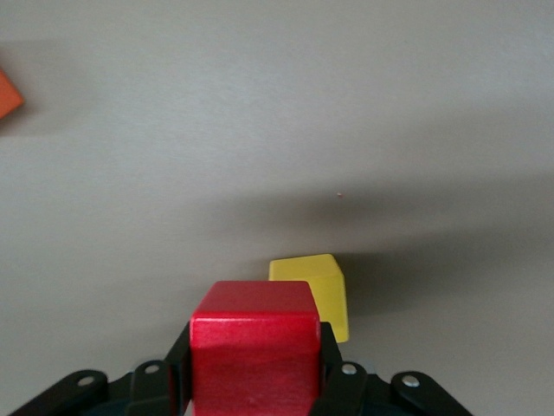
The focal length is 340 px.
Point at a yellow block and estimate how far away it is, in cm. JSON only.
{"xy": [320, 270], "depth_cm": 23.4}
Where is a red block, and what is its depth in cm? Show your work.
Location: (254, 329)
Edge pixels: (191, 348), (319, 348)
Size in the image = 319 - 191 = 128 px
Physical size ~ 4.9 cm
Distance = focal length * physical size / size in the image = 340 * 4.9 / 128 = 13.0 cm
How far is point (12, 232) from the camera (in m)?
0.26
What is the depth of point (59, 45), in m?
0.23
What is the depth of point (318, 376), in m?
0.13
